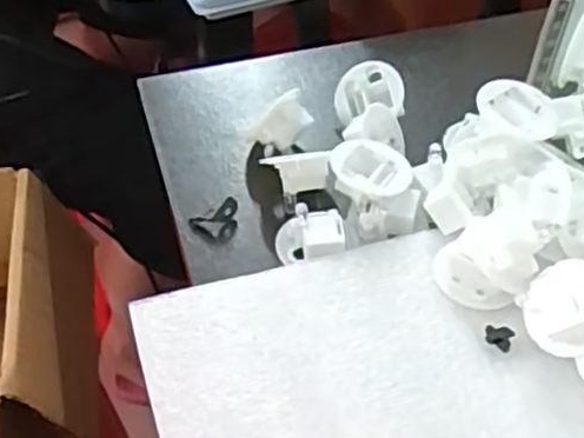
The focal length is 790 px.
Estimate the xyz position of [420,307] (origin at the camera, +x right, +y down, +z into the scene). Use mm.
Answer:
(47, 32, 288)

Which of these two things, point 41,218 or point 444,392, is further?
point 41,218

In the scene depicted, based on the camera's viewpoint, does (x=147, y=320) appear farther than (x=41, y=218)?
No

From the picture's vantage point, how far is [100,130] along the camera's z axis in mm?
703

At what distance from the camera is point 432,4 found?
0.516m

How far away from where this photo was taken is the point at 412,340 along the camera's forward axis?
278 mm

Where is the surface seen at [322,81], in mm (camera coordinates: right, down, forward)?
(15, -68, 391)

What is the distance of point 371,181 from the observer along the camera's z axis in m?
0.313

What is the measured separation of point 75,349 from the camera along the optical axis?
1.773ft

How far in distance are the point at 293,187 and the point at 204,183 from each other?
4.5cm

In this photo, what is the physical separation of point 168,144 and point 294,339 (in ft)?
0.419

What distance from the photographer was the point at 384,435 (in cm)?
25.5

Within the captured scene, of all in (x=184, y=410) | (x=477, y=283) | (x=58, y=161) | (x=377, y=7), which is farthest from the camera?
(x=58, y=161)

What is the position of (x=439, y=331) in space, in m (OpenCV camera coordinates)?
(0.053, 0.040, 0.282)

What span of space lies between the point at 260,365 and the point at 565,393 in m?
0.103

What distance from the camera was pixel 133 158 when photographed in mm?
714

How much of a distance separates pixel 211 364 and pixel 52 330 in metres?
0.298

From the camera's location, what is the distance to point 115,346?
3.504 ft

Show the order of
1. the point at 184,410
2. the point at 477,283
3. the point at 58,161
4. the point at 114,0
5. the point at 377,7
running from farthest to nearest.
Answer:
the point at 58,161, the point at 377,7, the point at 114,0, the point at 477,283, the point at 184,410

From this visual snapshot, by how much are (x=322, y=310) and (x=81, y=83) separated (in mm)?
506

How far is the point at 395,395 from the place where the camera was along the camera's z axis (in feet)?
0.869

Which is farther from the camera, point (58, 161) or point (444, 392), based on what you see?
point (58, 161)

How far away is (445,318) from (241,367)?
7.6cm
